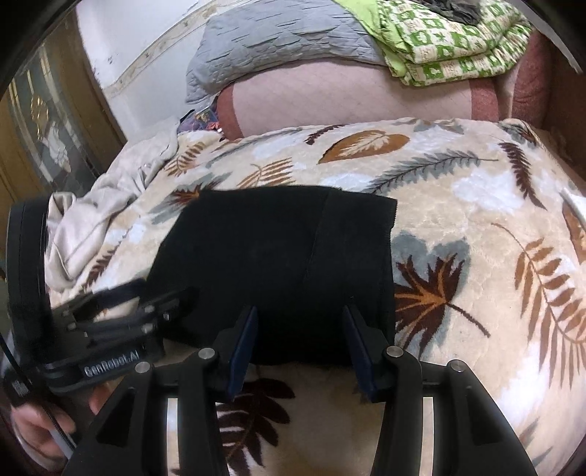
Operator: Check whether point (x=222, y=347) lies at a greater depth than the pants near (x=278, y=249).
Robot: no
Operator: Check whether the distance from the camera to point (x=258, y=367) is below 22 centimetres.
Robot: yes
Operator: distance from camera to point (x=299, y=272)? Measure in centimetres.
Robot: 15.0 centimetres, roughly.
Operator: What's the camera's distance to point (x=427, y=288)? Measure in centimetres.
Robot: Close to 15.7 centimetres.
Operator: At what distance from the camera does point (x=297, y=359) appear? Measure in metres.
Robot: It's about 0.143 metres away.
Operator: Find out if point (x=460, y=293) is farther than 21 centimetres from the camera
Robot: no
